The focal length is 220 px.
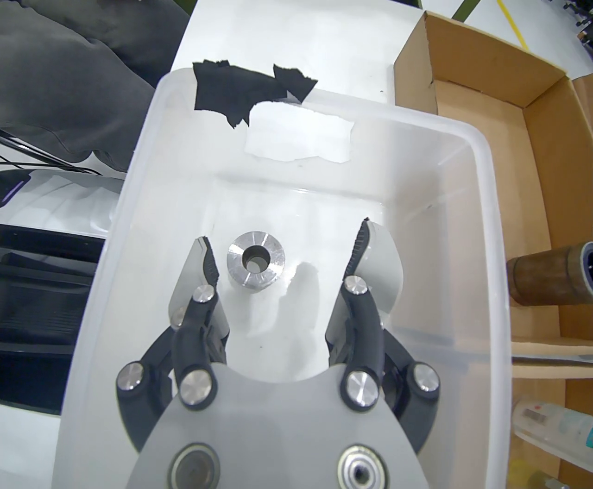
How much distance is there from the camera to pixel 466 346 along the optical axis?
0.12 m

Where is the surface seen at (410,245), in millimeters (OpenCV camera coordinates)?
(101, 8, 183)

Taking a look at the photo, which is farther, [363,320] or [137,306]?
[137,306]

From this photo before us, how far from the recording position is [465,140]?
0.13 meters

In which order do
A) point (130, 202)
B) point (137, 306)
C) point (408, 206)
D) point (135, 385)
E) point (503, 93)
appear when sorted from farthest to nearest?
point (503, 93) → point (408, 206) → point (137, 306) → point (130, 202) → point (135, 385)

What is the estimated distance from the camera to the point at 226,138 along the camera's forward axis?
0.538ft

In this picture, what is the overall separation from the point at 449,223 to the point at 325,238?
0.10 m

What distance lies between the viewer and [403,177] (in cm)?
18.4

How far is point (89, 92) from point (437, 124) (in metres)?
0.43

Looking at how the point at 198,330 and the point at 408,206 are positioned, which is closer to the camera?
the point at 198,330

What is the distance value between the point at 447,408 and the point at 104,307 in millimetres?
185

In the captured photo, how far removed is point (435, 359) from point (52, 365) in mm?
663

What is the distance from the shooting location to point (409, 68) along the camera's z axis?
0.755ft

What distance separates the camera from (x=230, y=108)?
13.7cm

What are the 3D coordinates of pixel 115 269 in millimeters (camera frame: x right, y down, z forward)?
(-76, 15, 94)

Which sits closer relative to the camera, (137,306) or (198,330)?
(198,330)

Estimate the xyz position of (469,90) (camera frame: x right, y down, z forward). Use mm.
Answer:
(243, -196, 277)

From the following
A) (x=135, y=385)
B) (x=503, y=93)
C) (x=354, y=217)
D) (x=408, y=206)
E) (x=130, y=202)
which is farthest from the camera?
(x=503, y=93)

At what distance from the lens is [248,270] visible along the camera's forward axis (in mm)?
151

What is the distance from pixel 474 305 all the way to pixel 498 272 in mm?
22

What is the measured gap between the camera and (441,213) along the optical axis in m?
0.15

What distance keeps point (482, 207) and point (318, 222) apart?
0.12 metres

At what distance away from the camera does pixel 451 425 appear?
4.48 inches
